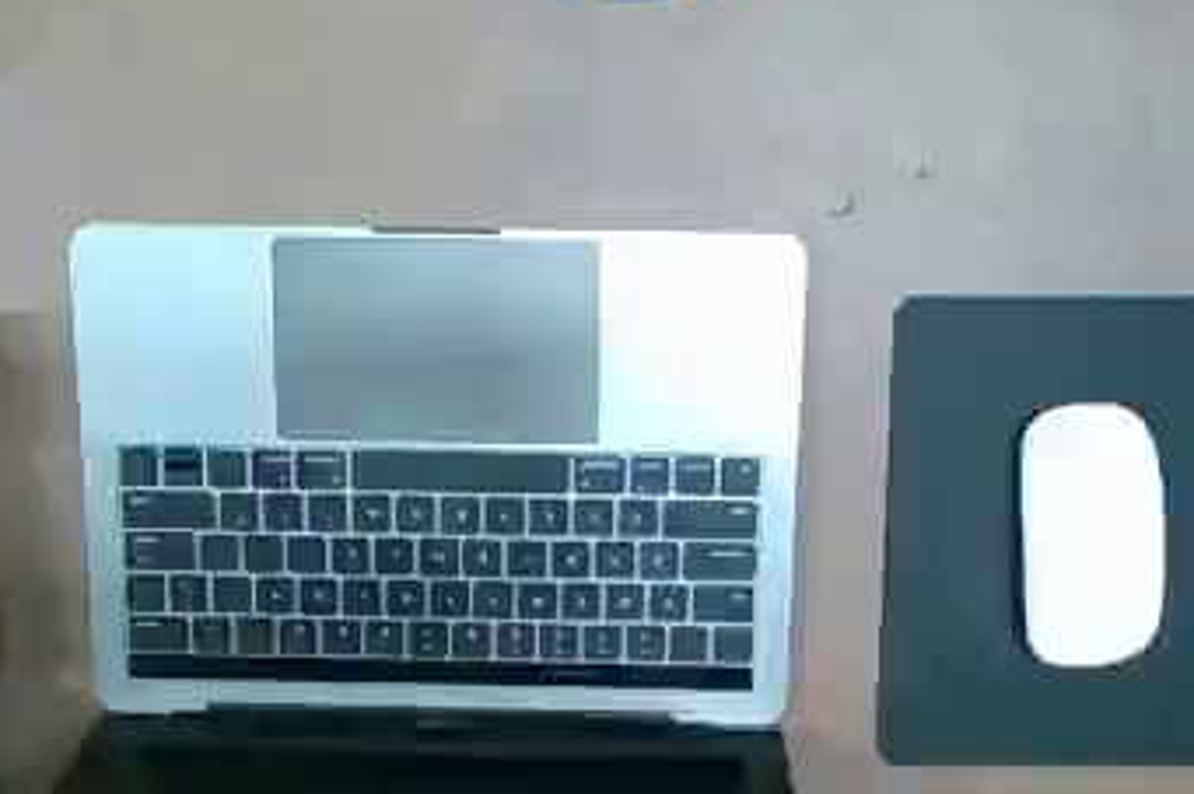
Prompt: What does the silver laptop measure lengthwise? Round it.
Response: Around 30 centimetres.

